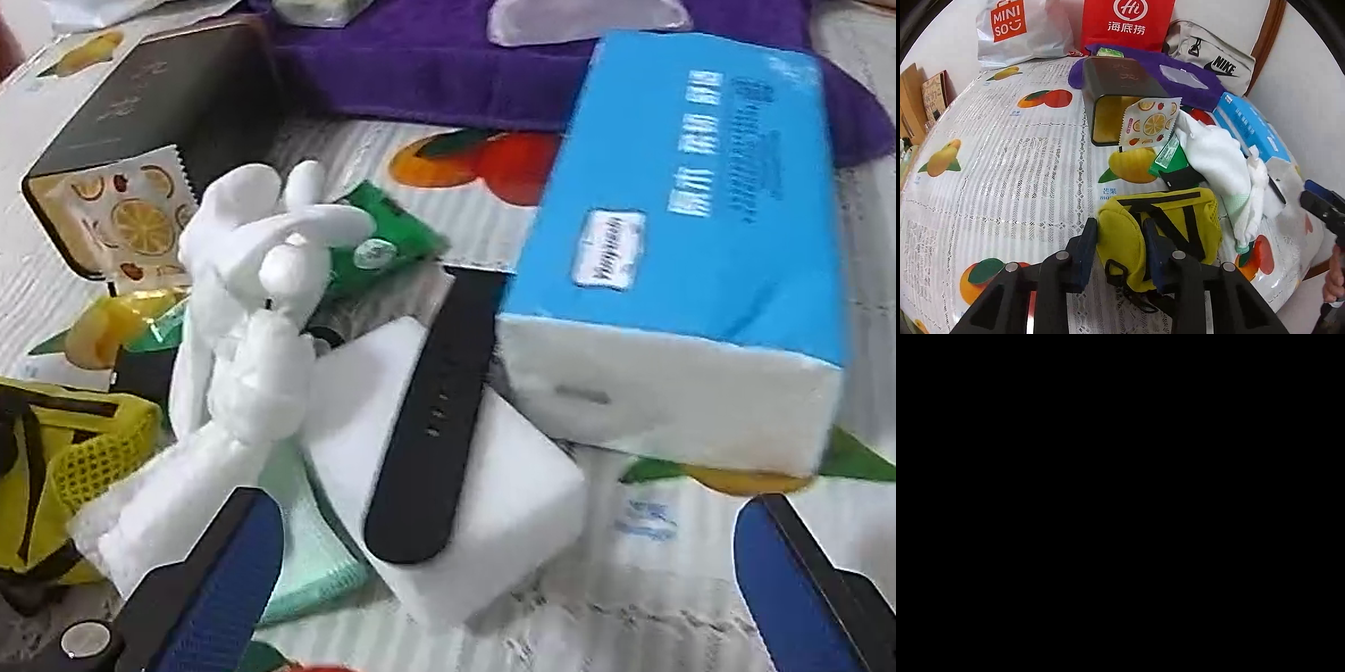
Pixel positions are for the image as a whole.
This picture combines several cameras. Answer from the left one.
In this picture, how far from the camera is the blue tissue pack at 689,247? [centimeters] I'd say 17.4 cm.
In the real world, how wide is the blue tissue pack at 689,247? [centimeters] It measures about 8.6 cm.
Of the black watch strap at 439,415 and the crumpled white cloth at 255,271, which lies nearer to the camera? The black watch strap is nearer the lens.
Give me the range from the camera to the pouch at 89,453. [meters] The depth is 0.189 m.
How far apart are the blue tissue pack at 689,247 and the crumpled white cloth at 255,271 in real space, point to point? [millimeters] Approximately 125 mm.
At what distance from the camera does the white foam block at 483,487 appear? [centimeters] 15.8 cm from the camera.
